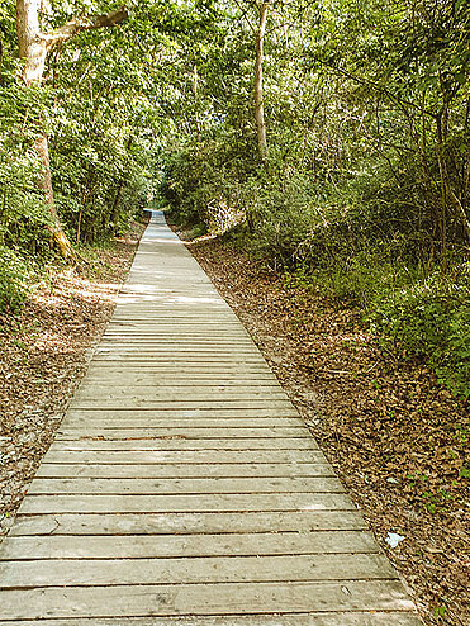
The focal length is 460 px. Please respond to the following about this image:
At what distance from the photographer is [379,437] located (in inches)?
157

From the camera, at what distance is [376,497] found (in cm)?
324

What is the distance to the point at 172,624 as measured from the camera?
2106 mm

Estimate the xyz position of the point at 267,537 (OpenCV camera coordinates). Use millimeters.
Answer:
(187, 1297, 2695)

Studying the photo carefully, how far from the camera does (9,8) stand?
972 centimetres

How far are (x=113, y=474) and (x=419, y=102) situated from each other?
534 centimetres

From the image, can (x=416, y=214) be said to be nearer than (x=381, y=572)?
No

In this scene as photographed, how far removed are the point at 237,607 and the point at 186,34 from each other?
12.4m

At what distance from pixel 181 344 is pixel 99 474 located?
114 inches

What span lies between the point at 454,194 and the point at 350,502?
3.97 m

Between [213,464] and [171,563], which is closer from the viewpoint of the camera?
[171,563]

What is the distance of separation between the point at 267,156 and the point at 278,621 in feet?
38.2

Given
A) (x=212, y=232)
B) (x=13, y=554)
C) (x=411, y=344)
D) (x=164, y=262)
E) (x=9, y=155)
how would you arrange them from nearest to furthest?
(x=13, y=554) < (x=411, y=344) < (x=9, y=155) < (x=164, y=262) < (x=212, y=232)

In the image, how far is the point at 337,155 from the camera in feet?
31.7

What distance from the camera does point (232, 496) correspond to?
3043 millimetres

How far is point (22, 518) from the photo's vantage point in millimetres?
2718

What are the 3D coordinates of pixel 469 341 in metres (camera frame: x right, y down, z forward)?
(2.20, 0.26, 4.42)

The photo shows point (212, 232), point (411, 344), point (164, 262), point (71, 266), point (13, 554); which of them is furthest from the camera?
point (212, 232)

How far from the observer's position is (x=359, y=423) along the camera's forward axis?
4.21 m

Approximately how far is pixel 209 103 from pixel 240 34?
2406 mm

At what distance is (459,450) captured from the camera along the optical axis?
12.1 feet

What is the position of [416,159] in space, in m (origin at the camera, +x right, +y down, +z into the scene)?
(2.52, -2.15, 6.42)

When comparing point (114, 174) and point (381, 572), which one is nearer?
point (381, 572)
